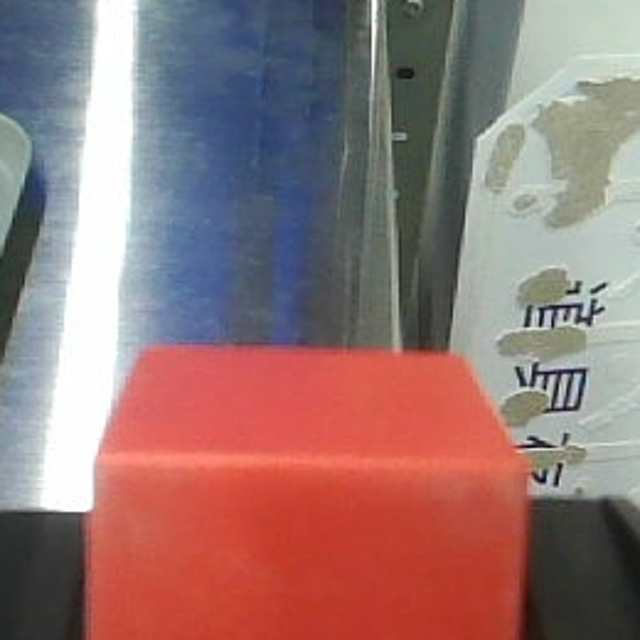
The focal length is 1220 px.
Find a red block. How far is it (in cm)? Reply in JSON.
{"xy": [311, 513], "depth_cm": 9.0}
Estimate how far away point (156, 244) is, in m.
0.425
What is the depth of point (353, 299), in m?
0.408
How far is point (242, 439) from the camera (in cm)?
9.4
